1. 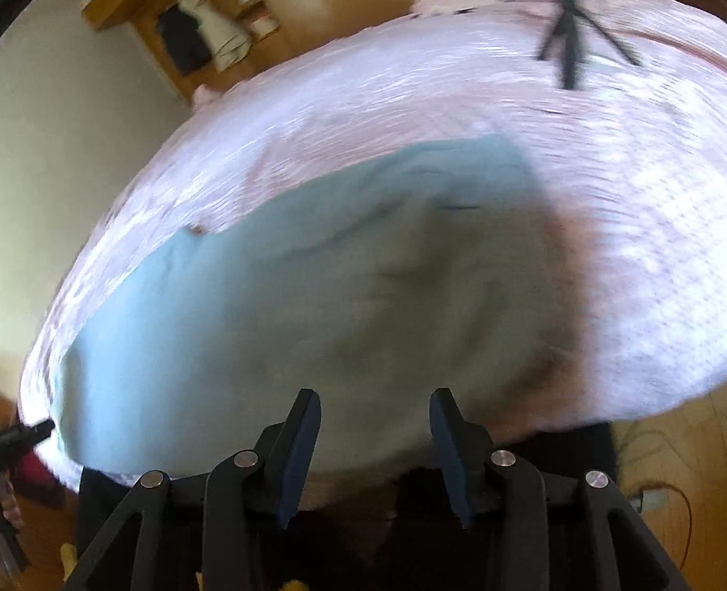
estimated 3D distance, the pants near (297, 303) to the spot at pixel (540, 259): 11.0 centimeters
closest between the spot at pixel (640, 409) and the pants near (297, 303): the spot at pixel (640, 409)
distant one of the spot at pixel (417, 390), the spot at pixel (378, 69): the spot at pixel (378, 69)
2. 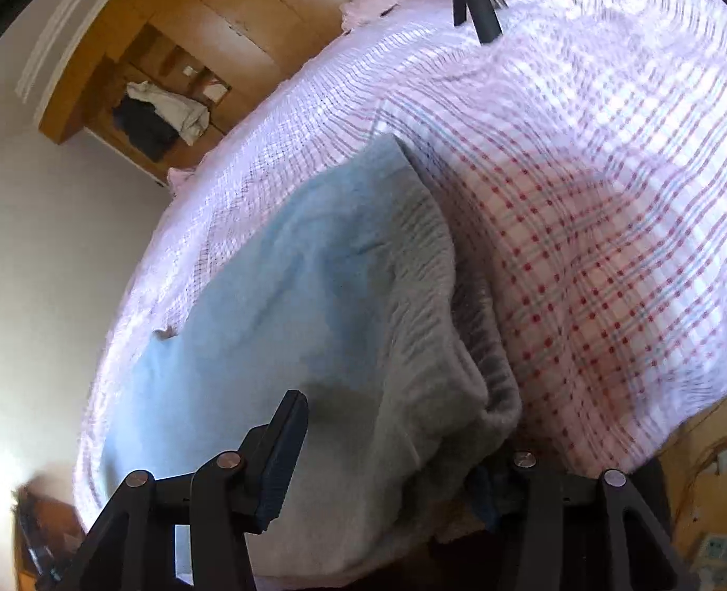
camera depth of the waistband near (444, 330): 6.7 centimeters
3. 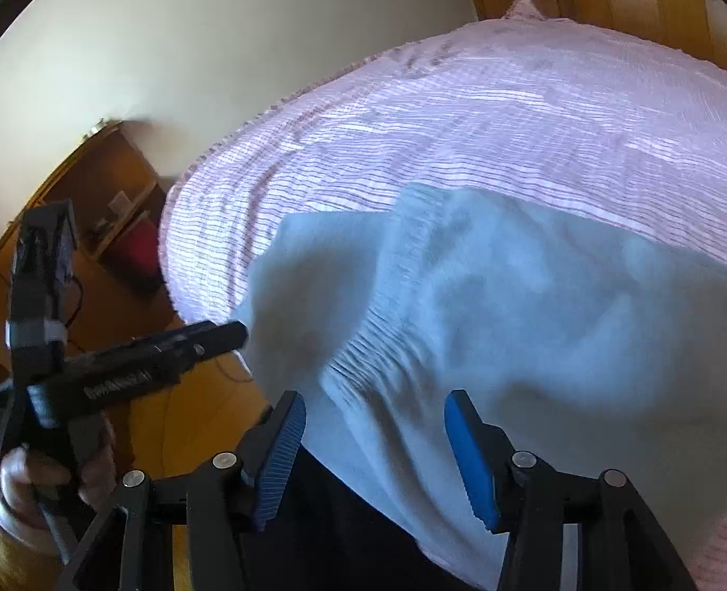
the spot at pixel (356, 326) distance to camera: 17.4 centimeters
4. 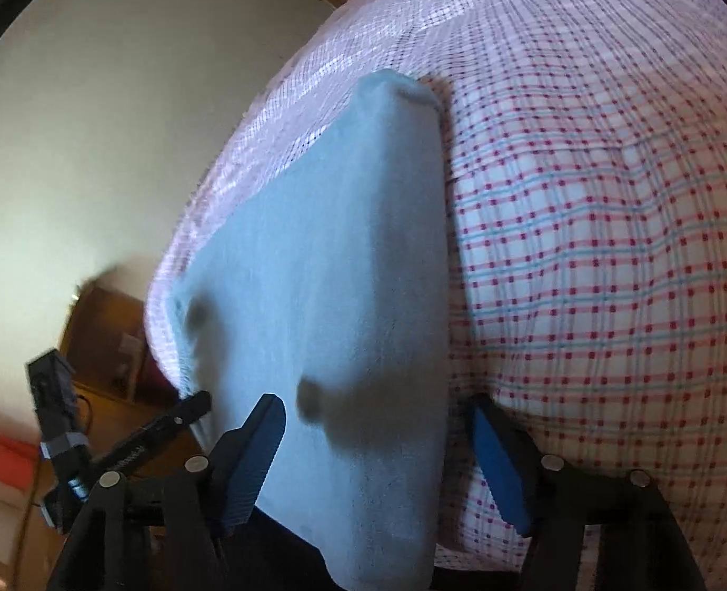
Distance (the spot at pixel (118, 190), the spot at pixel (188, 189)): 40.4 centimeters
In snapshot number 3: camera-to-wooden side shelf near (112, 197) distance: 100.5 centimeters
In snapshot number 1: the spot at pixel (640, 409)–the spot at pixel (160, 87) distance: 365.7 centimeters
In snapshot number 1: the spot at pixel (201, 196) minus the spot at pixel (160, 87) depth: -188.7 centimeters
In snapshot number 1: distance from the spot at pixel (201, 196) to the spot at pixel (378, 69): 29.2 centimeters
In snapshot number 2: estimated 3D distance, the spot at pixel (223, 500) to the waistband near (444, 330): 6.2 centimeters
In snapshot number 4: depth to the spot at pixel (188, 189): 149.3 centimeters
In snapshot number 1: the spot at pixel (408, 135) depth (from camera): 21.0 centimeters
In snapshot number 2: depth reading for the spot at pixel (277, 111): 49.0 centimeters
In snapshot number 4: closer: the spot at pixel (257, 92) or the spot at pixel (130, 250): the spot at pixel (130, 250)
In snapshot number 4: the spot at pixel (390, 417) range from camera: 9.7 centimeters
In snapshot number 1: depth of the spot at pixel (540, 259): 11.2 centimeters
